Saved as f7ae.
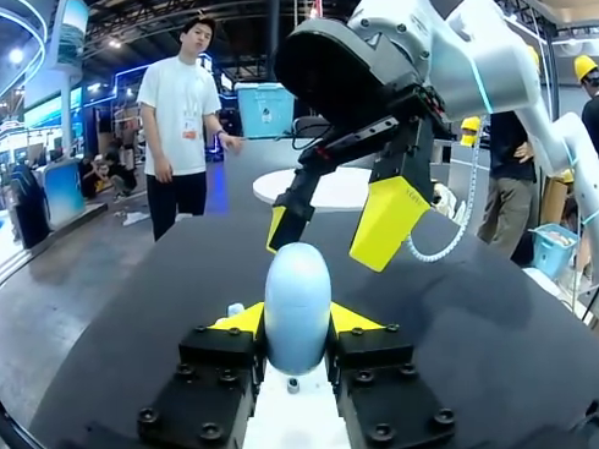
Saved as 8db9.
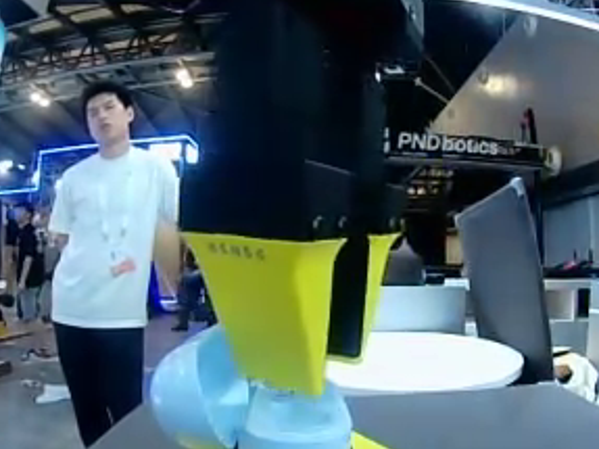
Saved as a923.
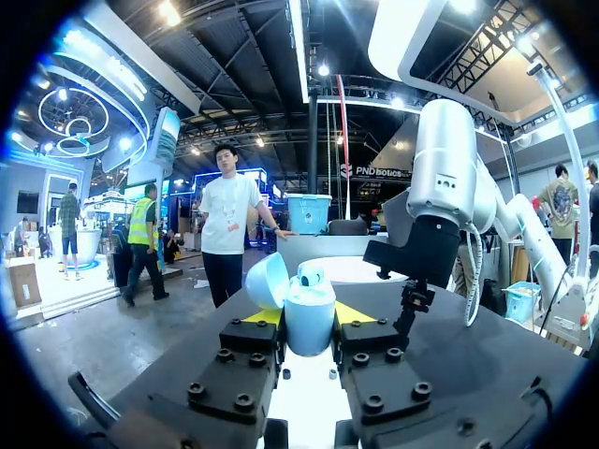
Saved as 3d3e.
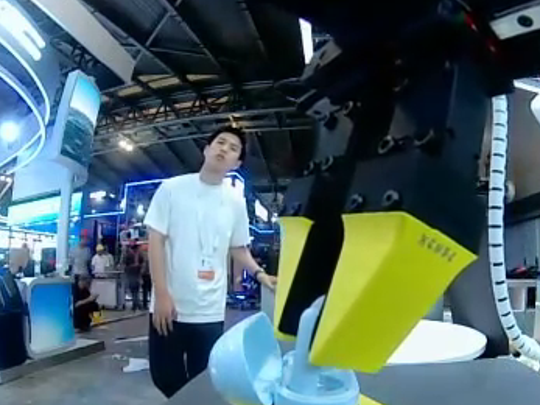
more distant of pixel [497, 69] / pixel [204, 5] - Pixel [204, 5].
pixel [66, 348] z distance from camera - 250 centimetres.
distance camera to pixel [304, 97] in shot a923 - 278 centimetres.
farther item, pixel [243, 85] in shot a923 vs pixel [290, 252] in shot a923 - Pixel [243, 85] in shot a923.
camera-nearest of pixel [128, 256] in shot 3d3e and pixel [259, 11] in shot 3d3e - Pixel [259, 11] in shot 3d3e.
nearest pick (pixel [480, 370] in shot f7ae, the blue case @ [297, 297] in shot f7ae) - The blue case @ [297, 297] in shot f7ae.
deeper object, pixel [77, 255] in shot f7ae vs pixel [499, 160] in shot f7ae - Pixel [77, 255] in shot f7ae.
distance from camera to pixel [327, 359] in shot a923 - 24 centimetres.
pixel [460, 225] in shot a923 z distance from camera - 19 centimetres.
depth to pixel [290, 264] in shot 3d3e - 9 centimetres.
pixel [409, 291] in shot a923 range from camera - 19 centimetres.
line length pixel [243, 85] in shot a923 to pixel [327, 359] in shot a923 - 459 centimetres.
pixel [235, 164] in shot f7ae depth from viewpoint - 128 centimetres.
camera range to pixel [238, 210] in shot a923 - 135 centimetres.
